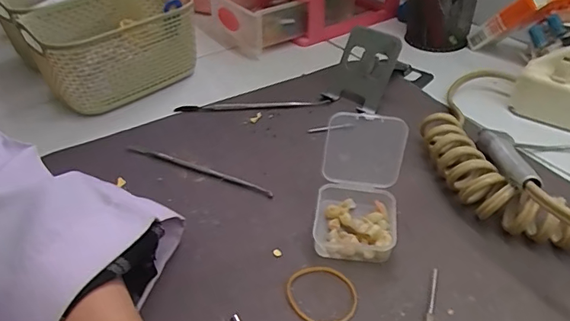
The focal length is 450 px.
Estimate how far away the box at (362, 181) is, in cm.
30.9
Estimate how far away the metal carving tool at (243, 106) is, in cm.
46.0
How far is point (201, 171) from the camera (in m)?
0.380
